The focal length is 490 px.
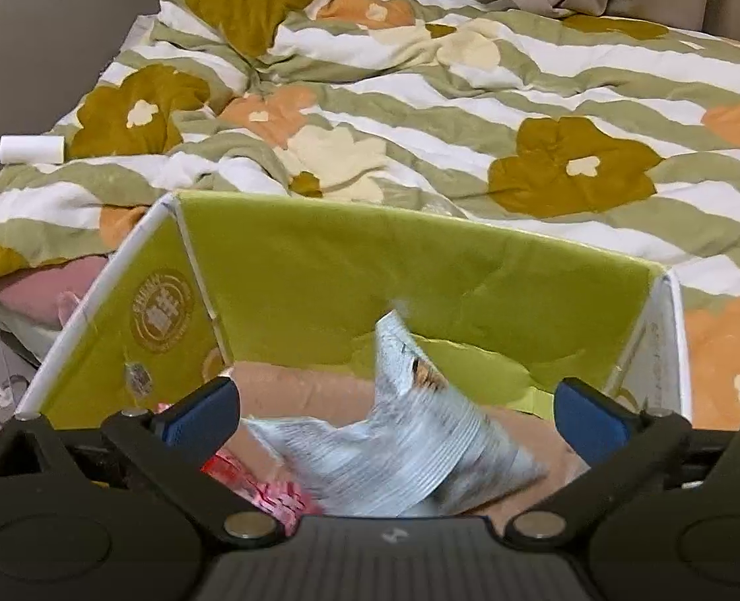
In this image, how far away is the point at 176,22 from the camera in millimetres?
882

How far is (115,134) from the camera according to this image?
766 millimetres

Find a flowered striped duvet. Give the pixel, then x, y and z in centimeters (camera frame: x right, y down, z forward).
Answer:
(517, 90), at (24.9, -35.4, 75.3)

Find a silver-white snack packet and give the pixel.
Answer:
(418, 439)

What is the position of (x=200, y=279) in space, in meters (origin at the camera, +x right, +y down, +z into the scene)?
(-0.095, -0.011, 0.265)

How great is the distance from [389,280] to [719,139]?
681mm

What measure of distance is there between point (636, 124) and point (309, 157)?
1.657ft

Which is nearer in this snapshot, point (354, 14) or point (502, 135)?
point (502, 135)

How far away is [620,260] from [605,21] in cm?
96.4

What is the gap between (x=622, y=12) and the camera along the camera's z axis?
88.4 cm

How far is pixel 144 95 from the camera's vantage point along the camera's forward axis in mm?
808

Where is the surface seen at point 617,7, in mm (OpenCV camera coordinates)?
(569, -671, 883)

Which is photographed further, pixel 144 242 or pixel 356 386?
pixel 356 386

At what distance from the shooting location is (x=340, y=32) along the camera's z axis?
83.3 centimetres

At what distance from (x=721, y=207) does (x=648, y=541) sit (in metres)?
0.645

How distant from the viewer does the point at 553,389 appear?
0.248m

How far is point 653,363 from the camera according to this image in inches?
6.61

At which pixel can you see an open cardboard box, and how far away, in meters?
[387, 268], 0.232 meters

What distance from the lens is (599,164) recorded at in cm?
61.0

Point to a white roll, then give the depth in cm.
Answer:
(33, 148), 69.4 cm

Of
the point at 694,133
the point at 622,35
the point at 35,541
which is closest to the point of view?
the point at 35,541
